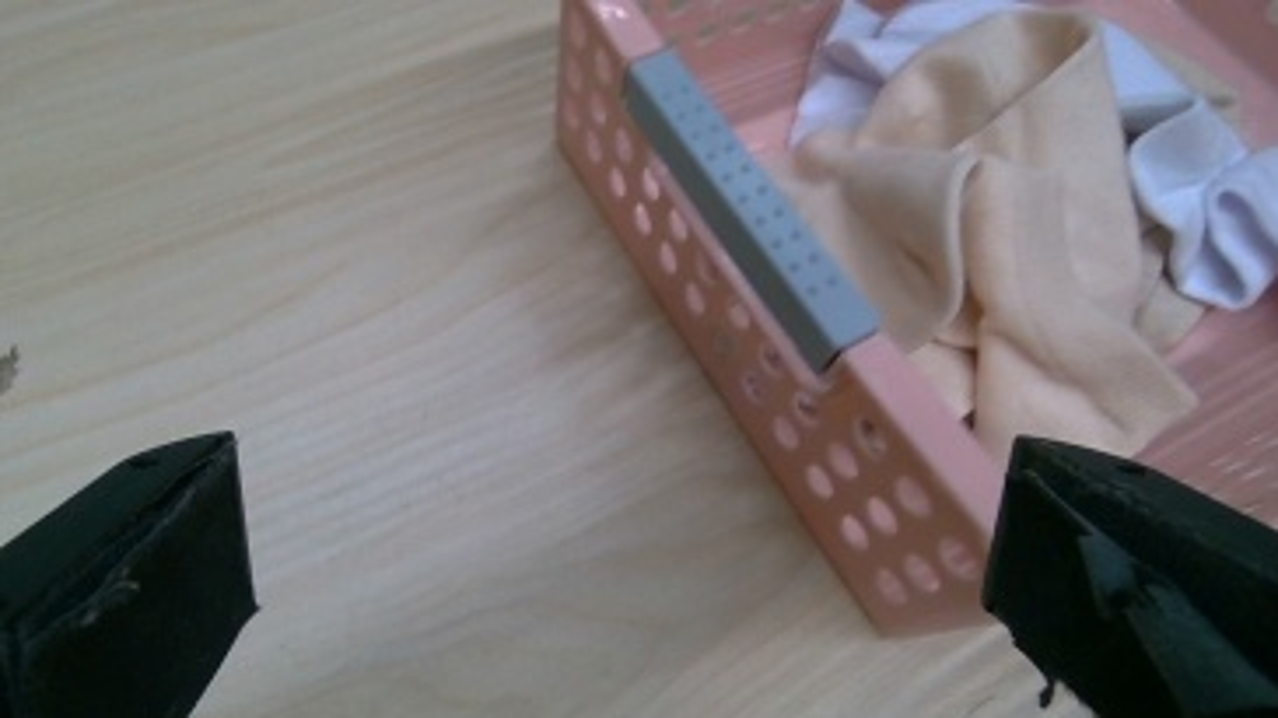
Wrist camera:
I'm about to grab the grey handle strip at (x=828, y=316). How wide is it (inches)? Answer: Just about 0.6 in.
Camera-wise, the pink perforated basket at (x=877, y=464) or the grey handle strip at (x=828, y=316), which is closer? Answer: Going with the grey handle strip.
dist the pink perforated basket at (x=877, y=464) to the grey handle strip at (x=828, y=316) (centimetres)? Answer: I'd say 4.3 cm.
